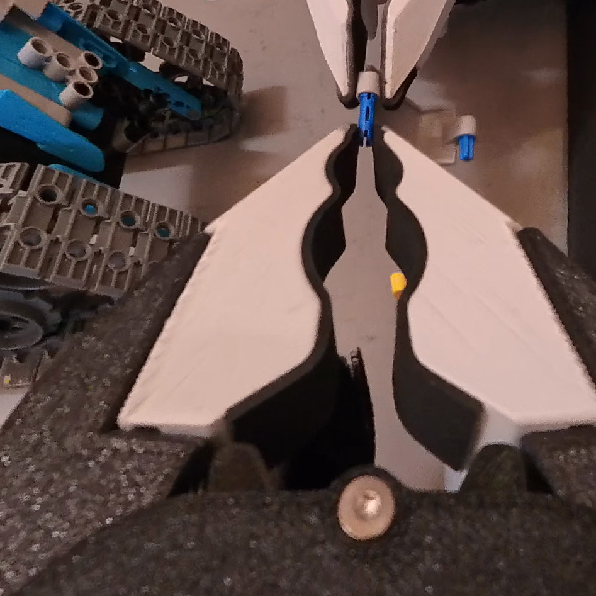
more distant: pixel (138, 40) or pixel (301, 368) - pixel (138, 40)
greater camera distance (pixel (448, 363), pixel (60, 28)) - pixel (60, 28)
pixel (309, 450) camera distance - 18.6 cm
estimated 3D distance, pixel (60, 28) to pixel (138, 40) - 3.2 cm
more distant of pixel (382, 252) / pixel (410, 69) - pixel (382, 252)
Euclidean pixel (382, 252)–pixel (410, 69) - 9.0 cm
